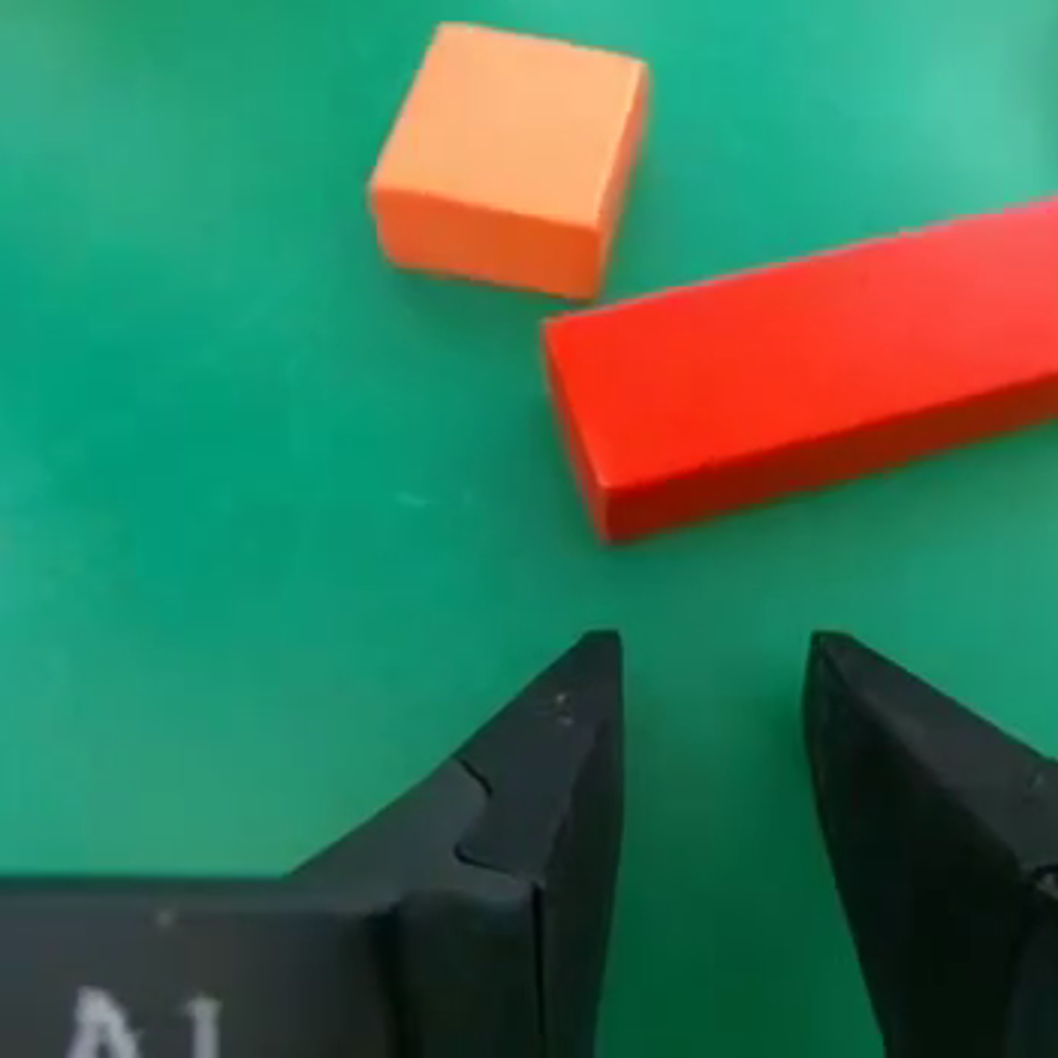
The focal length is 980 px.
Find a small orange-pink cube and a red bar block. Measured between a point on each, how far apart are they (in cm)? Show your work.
Small orange-pink cube: at (510, 158), depth ≈ 12.6 cm
Red bar block: at (860, 351), depth ≈ 11.9 cm
Difference across the image ≈ 5.1 cm
Depth difference = 12.6 - 11.9 = 0.7 cm
Total distance = sqrt(difference across the image^2 + depth difference^2) = sqrt(5.1^2 + 0.7^2) = 5.1 cm
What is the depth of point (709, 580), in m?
0.119
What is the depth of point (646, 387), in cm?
11.5
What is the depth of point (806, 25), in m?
0.162
